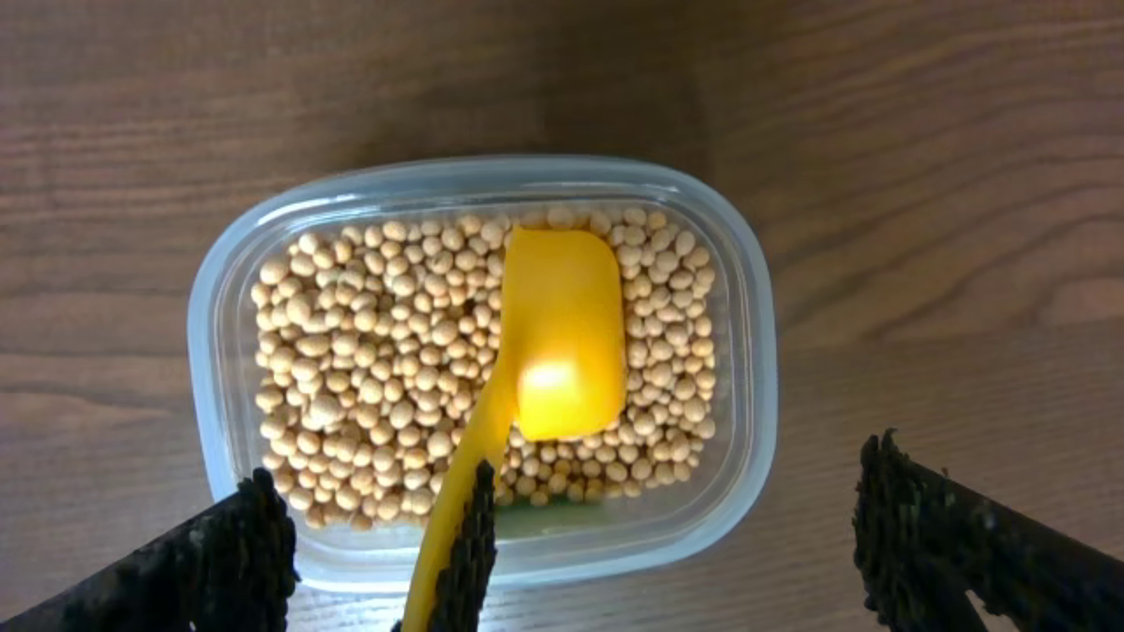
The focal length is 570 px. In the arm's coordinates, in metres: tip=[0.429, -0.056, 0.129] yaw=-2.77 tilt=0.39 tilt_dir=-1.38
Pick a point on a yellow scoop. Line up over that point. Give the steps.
Yellow scoop: pixel (555, 383)
Where the gripper would land: (540, 428)
Gap right in the picture ≈ 0.004 m
Gap up in the picture ≈ 0.013 m
Picture right, in the arm's axes = (cos(yaw), sin(yaw)) = (cos(-2.77), sin(-2.77)) = (-0.932, -0.363)
Picture up, in the arm's axes = (-sin(yaw), cos(yaw)) = (0.363, -0.932)
Move = gap right · picture right + gap up · picture up = 0.004 · (-0.932, -0.363) + 0.013 · (0.363, -0.932) = (0.001, -0.014) m
New position = tip + move = (0.429, -0.056) + (0.001, -0.014) = (0.430, -0.070) m
Distance to move = √(0.001² + (-0.014)²) = 0.014 m
Lined up before moving (within 0.02 m)? 0.014 < 0.02, so yes
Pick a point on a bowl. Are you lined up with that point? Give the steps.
Bowl: pixel (568, 543)
Where the gripper would land: (540, 428)
Gap right in the picture ≈ 0.009 m
Gap up in the picture ≈ -0.037 m
Picture right, in the arm's axes = (cos(yaw), sin(yaw)) = (cos(-2.77), sin(-2.77)) = (-0.932, -0.363)
Picture up, in the arm's axes = (-sin(yaw), cos(yaw)) = (0.363, -0.932)
Move = gap right · picture right + gap up · picture up = 0.009 · (-0.932, -0.363) + (-0.037) · (0.363, -0.932) = (-0.022, 0.031) m
New position = tip + move = (0.429, -0.056) + (-0.022, 0.031) = (0.407, -0.025) m
Distance to move = √((-0.022)² + 0.031²) = 0.038 m
Lined up (within 0.02 m)? 0.038 ≥ 0.02, so no
